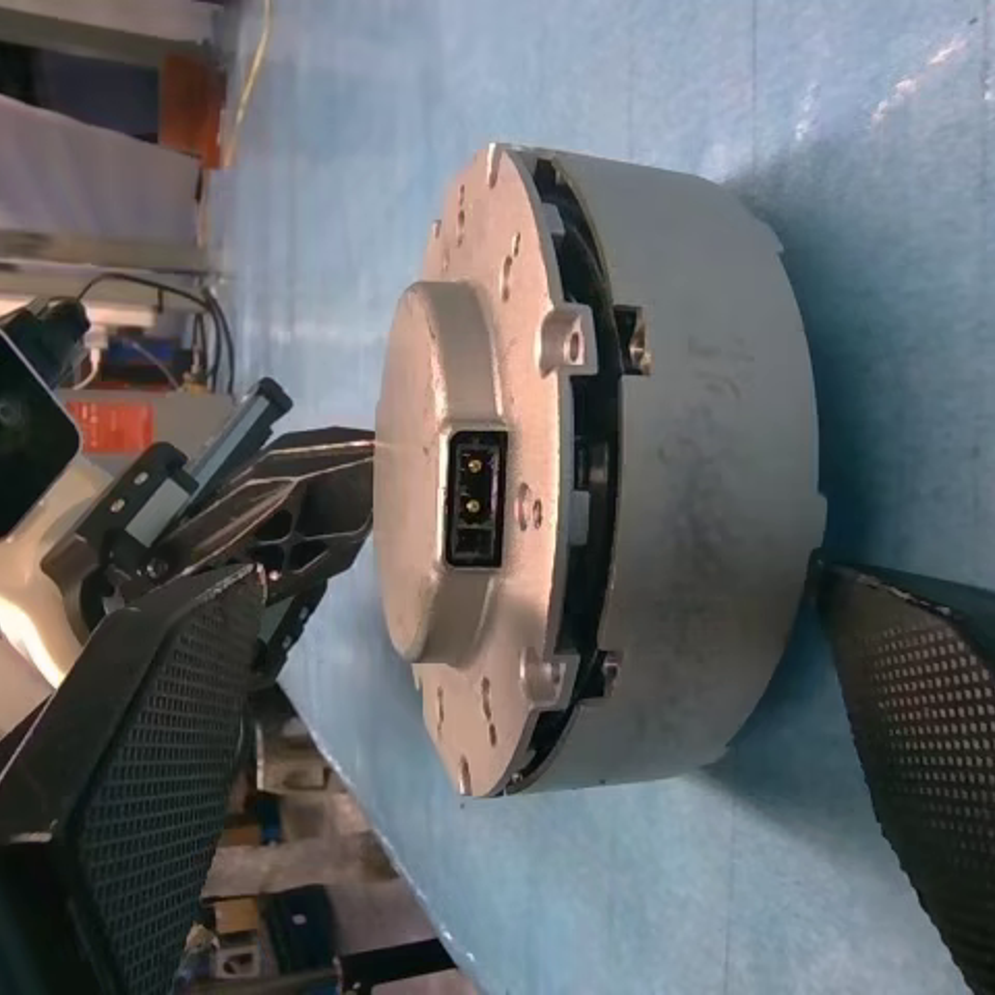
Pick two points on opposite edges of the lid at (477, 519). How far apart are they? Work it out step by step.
Real span ≈ 8.4 cm
Edges: (459, 787), (503, 148)
Span in pixels = √((503 - 459)² + (787 - 148)²) = 641 px
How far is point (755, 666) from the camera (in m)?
0.096
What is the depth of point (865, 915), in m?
0.101
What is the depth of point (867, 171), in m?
0.103
